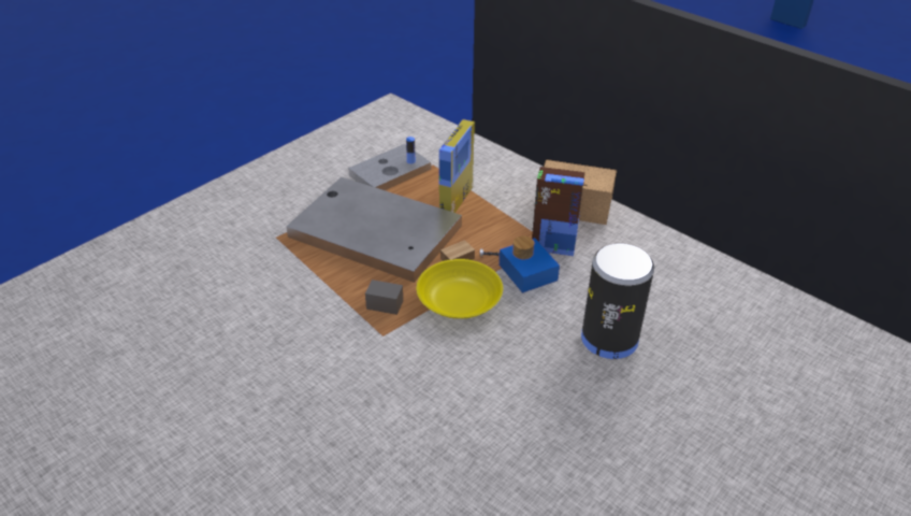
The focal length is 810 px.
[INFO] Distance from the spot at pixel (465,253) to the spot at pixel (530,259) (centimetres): 8 cm
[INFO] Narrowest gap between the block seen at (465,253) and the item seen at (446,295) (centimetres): 1 cm
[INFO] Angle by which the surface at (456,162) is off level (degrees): 90 deg
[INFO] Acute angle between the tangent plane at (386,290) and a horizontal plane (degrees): 1 deg
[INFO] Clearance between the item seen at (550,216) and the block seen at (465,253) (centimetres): 8 cm
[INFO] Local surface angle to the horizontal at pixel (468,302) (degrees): 0 deg
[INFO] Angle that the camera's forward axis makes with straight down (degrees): 50 deg
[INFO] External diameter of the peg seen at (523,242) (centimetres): 3 cm
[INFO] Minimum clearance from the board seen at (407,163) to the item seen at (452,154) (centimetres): 6 cm
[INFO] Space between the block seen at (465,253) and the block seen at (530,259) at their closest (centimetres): 3 cm
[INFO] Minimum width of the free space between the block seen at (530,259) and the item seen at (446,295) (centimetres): 2 cm
